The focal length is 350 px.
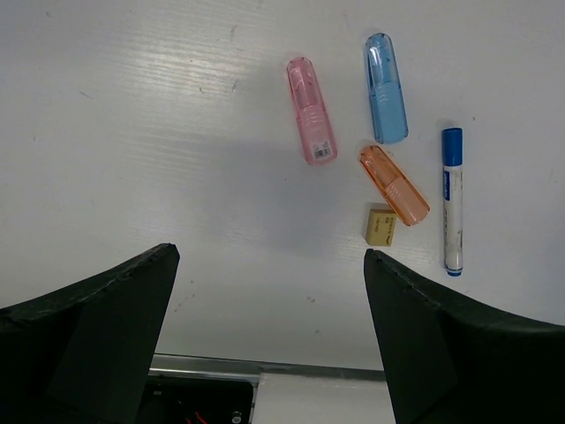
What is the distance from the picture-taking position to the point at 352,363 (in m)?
0.381

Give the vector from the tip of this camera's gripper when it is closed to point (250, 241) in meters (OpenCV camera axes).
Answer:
(-0.024, 0.008, 0.171)

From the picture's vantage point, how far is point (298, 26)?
0.263 m

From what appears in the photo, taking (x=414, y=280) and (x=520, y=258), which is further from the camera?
(x=520, y=258)

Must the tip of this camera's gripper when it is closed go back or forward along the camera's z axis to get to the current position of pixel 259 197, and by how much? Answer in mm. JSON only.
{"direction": "forward", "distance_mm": 157}

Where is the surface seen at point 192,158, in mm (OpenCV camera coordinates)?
(-75, -47, 291)

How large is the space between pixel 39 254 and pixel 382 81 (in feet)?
1.087

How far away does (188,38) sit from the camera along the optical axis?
0.852ft

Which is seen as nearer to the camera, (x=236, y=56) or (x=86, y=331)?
(x=86, y=331)

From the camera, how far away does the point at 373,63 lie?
0.268 meters

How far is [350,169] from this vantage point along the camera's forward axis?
304 mm

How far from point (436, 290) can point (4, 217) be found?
34.5cm

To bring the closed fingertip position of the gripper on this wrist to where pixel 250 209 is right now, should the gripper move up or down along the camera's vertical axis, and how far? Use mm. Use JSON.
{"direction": "up", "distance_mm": 22}

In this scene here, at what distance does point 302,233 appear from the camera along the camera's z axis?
0.322m

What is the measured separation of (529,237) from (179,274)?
34.6 centimetres

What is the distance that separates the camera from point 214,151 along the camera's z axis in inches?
11.41

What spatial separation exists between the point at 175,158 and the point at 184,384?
0.241 meters

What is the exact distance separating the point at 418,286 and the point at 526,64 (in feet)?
0.949

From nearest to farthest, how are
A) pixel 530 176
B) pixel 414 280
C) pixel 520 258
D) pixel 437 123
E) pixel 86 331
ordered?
pixel 86 331, pixel 414 280, pixel 437 123, pixel 530 176, pixel 520 258

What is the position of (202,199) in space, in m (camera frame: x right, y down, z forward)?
(-0.070, -0.014, 0.303)

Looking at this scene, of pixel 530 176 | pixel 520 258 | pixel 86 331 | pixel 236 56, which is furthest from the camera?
pixel 520 258

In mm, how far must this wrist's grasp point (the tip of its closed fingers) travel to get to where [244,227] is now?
168

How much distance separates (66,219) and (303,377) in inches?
11.21

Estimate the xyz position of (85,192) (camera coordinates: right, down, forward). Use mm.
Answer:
(-168, -20, 293)

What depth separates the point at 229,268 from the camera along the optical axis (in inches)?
12.93

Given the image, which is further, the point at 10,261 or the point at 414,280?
the point at 10,261

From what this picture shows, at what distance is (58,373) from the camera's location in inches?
2.86
